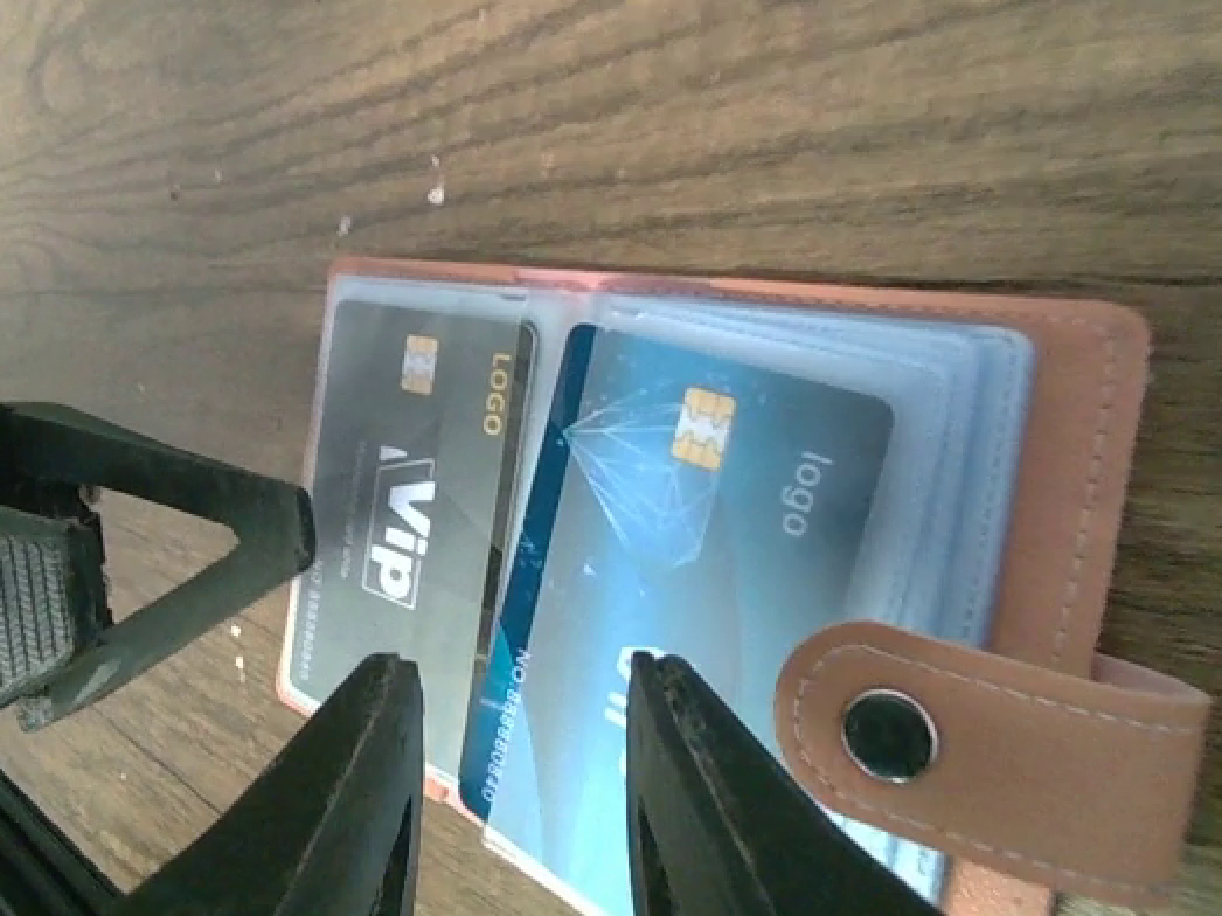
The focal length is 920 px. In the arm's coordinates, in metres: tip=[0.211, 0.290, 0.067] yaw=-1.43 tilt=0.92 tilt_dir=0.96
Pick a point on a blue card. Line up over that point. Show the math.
Blue card: pixel (751, 501)
Where the gripper would land: (745, 663)
Offset right in the picture ≈ 0.002 m
Offset up in the picture ≈ 0.022 m
Picture right, in the arm's axes = (cos(yaw), sin(yaw)) = (cos(-1.43), sin(-1.43)) = (0.140, -0.990)
Picture up, in the arm's axes = (-sin(yaw), cos(yaw)) = (0.990, 0.140)
Move = offset right × picture right + offset up × picture up = 0.002 × (0.140, -0.990) + 0.022 × (0.990, 0.140) = (0.022, 0.001) m
Target = tip + move = (0.211, 0.290) + (0.022, 0.001) = (0.233, 0.291) m
Length of the move = √(0.022² + 0.001²) = 0.022 m
Already lined up (within 0.02 m)? 0.022 ≥ 0.02, so no
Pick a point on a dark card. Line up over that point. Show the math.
Dark card: pixel (410, 491)
Where the gripper would land: (745, 663)
Offset right in the picture ≈ -0.073 m
Offset up in the picture ≈ 0.025 m
Picture right, in the arm's axes = (cos(yaw), sin(yaw)) = (cos(-1.43), sin(-1.43)) = (0.140, -0.990)
Picture up, in the arm's axes = (-sin(yaw), cos(yaw)) = (0.990, 0.140)
Move = offset right × picture right + offset up × picture up = -0.073 × (0.140, -0.990) + 0.025 × (0.990, 0.140) = (0.015, 0.076) m
Target = tip + move = (0.211, 0.290) + (0.015, 0.076) = (0.226, 0.366) m
Length of the move = √(0.015² + 0.076²) = 0.077 m
Already lined up (within 0.02 m)? 0.077 ≥ 0.02, so no
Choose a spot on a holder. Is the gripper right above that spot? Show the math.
Holder: pixel (1075, 454)
Where the gripper would land: (745, 663)
Offset right in the picture ≈ 0.040 m
Offset up in the picture ≈ 0.028 m
Picture right, in the arm's axes = (cos(yaw), sin(yaw)) = (cos(-1.43), sin(-1.43)) = (0.140, -0.990)
Picture up, in the arm's axes = (-sin(yaw), cos(yaw)) = (0.990, 0.140)
Move = offset right × picture right + offset up × picture up = 0.040 × (0.140, -0.990) + 0.028 × (0.990, 0.140) = (0.033, -0.036) m
Target = tip + move = (0.211, 0.290) + (0.033, -0.036) = (0.244, 0.254) m
Length of the move = √(0.033² + (-0.036)²) = 0.049 m
Lined up (within 0.02 m)? 0.049 ≥ 0.02, so no
